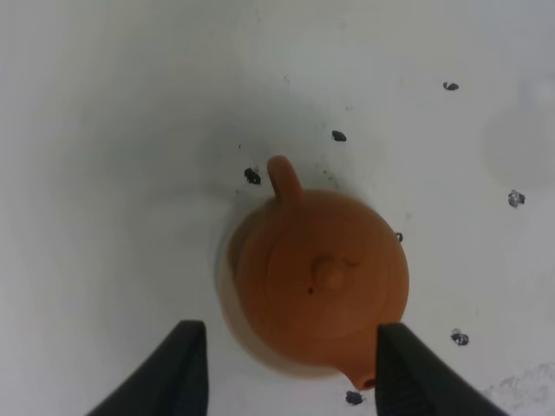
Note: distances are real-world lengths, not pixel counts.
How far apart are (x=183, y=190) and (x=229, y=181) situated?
0.093ft

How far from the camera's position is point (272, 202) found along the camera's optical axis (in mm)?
311

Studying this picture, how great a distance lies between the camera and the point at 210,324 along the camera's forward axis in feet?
1.016

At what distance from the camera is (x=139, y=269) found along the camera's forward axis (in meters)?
0.313

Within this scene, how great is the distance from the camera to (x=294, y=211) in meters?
0.260

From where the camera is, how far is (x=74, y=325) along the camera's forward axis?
306 mm

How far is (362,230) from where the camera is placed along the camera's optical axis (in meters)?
0.255

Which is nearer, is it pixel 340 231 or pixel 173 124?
pixel 340 231

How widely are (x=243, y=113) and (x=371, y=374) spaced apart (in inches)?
6.79

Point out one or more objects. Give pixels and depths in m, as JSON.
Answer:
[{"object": "brown teapot", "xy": [321, 277], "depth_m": 0.239}]

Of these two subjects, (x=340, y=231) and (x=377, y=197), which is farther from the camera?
(x=377, y=197)

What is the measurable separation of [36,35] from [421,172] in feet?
0.841

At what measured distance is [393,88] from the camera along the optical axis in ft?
1.108

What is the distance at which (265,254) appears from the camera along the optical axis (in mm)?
253

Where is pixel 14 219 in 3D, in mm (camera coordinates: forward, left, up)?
(314, 155, -8)

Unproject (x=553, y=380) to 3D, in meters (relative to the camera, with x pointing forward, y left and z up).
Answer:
(0.313, -0.163, -0.103)

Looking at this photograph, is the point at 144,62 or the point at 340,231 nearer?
the point at 340,231

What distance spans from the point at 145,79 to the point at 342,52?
126 mm
